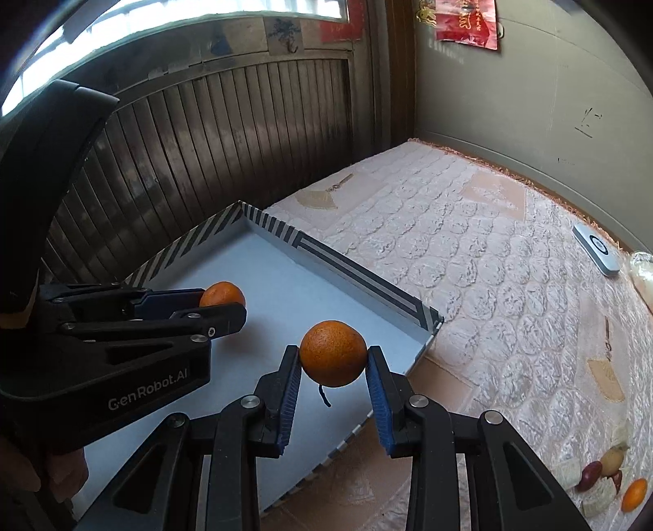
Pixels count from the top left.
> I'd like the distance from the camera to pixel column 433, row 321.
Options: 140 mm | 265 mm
140 mm
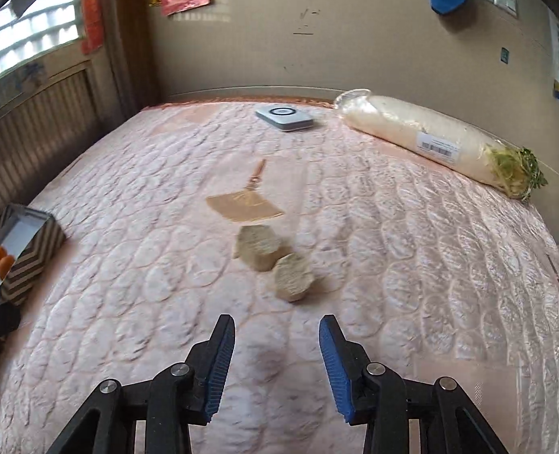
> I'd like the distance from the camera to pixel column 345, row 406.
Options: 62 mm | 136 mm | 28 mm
62 mm
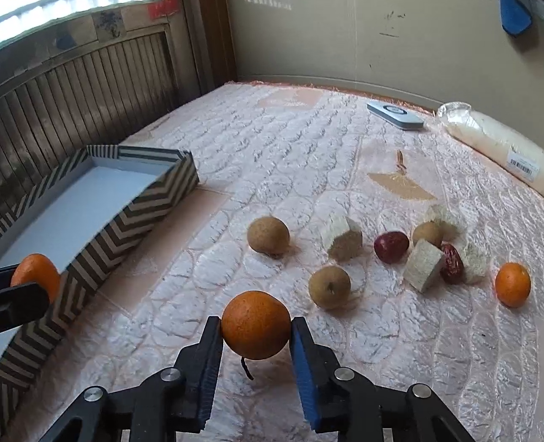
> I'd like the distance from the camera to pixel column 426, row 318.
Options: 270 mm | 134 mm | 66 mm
134 mm
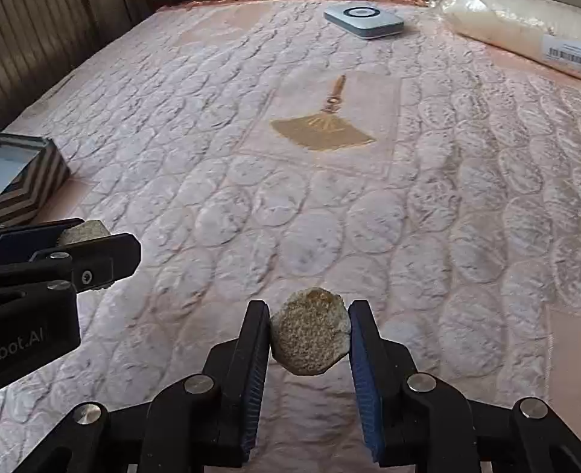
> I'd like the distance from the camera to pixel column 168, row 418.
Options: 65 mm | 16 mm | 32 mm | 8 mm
65 mm
